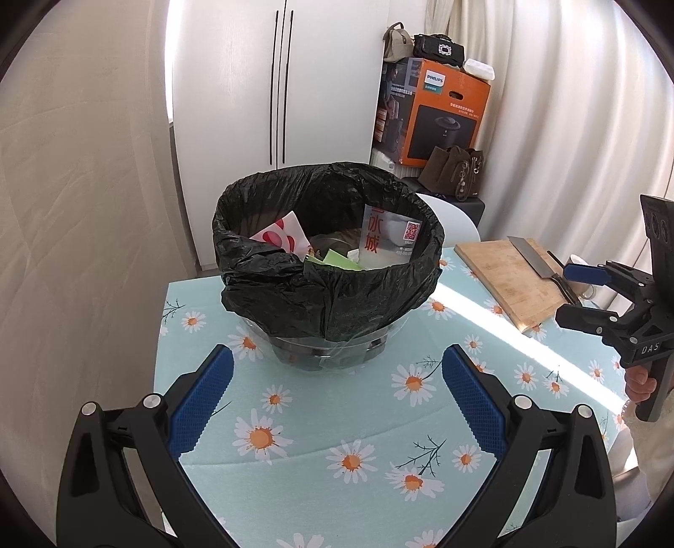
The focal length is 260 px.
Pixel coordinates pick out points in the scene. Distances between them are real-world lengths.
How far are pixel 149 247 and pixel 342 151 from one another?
1008 mm

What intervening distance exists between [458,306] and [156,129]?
3.718ft

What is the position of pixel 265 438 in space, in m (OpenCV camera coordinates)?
(-0.080, 0.184, 0.241)

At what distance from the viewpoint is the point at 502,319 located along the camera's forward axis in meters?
0.405

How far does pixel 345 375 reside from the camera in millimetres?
315

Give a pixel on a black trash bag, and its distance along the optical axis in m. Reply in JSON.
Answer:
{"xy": [325, 270], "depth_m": 0.171}

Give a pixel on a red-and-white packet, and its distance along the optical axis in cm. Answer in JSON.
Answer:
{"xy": [280, 236], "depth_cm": 30.1}

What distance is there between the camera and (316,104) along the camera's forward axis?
1.034 metres

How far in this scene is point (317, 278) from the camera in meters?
0.167

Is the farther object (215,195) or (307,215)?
(215,195)

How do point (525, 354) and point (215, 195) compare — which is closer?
point (525, 354)

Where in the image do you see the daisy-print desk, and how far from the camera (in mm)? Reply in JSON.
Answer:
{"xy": [337, 422], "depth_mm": 267}

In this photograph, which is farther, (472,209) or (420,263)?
(472,209)

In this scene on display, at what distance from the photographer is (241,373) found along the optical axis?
11.76 inches

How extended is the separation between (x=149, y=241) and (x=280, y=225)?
2.258 ft

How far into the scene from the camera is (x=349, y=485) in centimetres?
20.9

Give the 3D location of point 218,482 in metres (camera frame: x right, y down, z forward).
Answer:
(-0.127, 0.224, 0.189)

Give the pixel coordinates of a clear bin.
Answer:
(329, 350)

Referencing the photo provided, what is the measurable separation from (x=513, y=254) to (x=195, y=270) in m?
1.534

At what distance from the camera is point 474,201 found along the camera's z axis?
1.075 m

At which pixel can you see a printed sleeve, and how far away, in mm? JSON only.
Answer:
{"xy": [390, 242], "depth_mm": 280}

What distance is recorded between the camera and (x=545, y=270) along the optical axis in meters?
0.506
